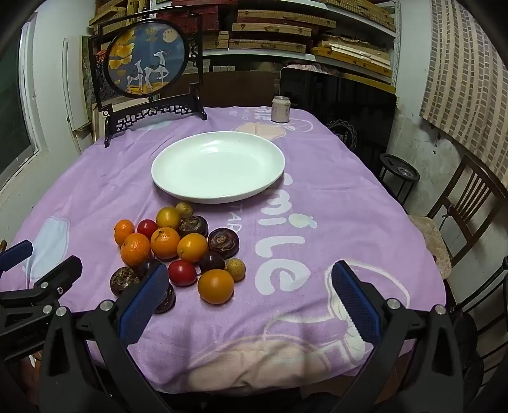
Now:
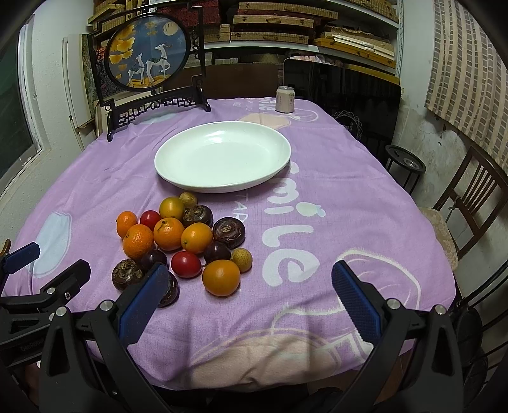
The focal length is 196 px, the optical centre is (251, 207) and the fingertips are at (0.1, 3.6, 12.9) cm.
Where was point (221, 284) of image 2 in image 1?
[215, 293]
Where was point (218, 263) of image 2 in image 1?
[213, 273]
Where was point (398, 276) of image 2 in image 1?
[387, 286]
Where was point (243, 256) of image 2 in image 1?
[237, 266]
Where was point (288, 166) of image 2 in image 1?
[281, 177]
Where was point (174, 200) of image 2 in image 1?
[170, 210]
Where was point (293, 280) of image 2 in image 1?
[284, 289]
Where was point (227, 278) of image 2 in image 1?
[221, 287]
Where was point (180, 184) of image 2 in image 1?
[176, 194]
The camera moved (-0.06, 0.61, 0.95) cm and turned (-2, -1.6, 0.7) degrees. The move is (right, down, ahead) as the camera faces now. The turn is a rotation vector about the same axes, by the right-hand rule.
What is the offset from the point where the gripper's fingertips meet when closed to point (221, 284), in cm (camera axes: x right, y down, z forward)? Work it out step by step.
In image 1: (215, 293)
Lens distortion: small
Without the rotation = (215, 293) rotated by (2, 1.6, -0.7) degrees = (222, 285)
Shift in x = 222 - 221 = 1 px, too small to triangulate
Depth by eye ≈ 17.1 cm
Right of the camera ≈ -2.8 cm
Down from the camera ≈ 7.2 cm
From the fingertips = (right, down, depth) - fingertips = (-2.8, 7.2, 17.1) - (0.1, 3.6, 12.9) = (-2.9, 3.6, 4.2) cm
If I closed now, would that point be between the fingertips? no
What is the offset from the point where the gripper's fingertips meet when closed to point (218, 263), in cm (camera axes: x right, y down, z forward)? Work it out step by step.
In image 1: (213, 273)
Lens distortion: small
Without the rotation = (213, 273) rotated by (2, 1.6, -0.7) degrees = (220, 266)
Shift in y = 266 - 263 = 3 px, too small to triangulate
Depth by eye ≈ 18.1 cm
Right of the camera ≈ -3.1 cm
Down from the camera ≈ 5.4 cm
From the fingertips = (right, down, depth) - fingertips = (-3.1, 5.4, 18.1) - (0.1, 3.6, 12.9) = (-3.2, 1.8, 5.2) cm
If I closed now, would that point be between the fingertips? no
